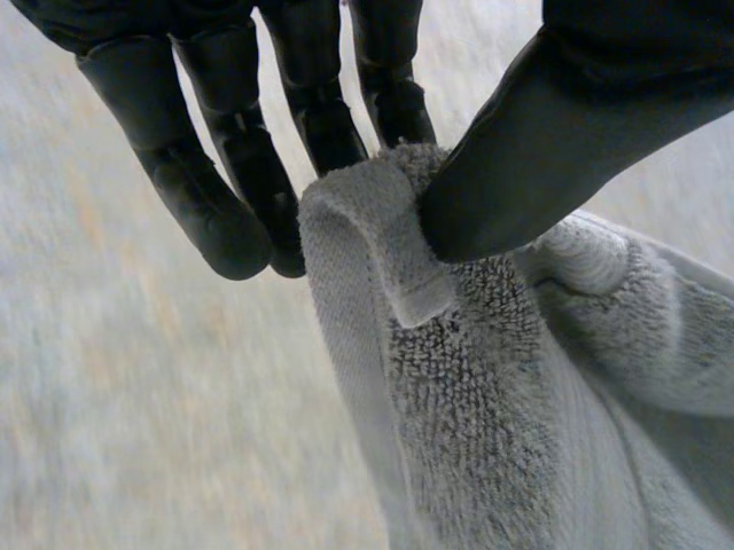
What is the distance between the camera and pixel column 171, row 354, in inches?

about 21.7 in

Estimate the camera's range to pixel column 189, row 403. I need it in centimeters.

about 54.8 cm

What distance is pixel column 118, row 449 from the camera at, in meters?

about 0.524 m

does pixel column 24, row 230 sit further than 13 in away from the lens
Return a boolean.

true

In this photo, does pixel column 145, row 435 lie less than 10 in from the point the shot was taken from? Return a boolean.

false

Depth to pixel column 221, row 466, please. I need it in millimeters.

about 545 mm

